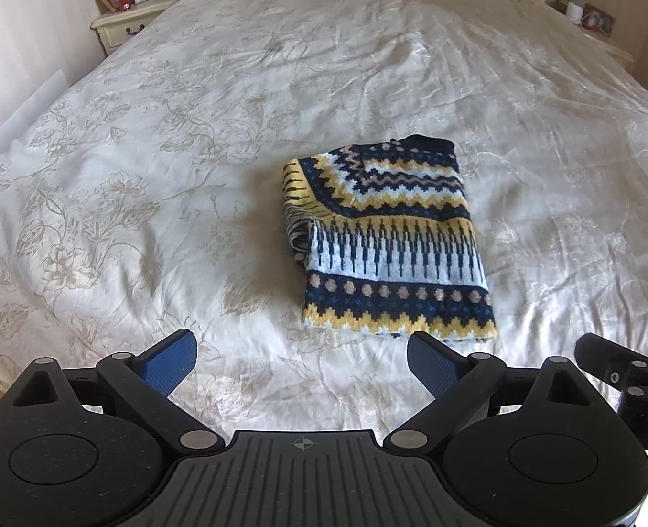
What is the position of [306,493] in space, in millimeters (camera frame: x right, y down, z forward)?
(-2, 38, 49)

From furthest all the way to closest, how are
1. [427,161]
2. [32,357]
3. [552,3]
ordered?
[552,3] > [427,161] > [32,357]

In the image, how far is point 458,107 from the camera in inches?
22.00

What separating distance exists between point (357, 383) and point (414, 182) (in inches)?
9.25

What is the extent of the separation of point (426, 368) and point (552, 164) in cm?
52.0

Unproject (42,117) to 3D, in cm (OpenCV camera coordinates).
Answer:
(-59.2, -30.7, 52.8)

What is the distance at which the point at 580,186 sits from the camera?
17.57 inches

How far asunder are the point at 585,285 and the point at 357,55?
24.75 inches

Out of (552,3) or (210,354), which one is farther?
(552,3)

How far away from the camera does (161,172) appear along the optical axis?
18.23 inches

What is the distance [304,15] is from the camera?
2.740 feet

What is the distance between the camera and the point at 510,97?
58.2cm

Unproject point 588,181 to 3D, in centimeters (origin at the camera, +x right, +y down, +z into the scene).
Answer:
(43.2, -12.8, 44.6)

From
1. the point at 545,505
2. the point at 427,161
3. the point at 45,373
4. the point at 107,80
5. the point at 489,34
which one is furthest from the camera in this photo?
the point at 489,34

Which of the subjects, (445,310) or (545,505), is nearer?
(545,505)

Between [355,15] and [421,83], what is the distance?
17.69 inches

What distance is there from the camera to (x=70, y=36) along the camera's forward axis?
3.775ft

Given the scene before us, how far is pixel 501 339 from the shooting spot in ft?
1.112

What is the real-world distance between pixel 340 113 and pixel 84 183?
0.418m

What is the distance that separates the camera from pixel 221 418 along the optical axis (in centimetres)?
31.5

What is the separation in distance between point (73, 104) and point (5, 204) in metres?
0.297

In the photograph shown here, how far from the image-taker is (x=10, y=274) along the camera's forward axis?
350mm
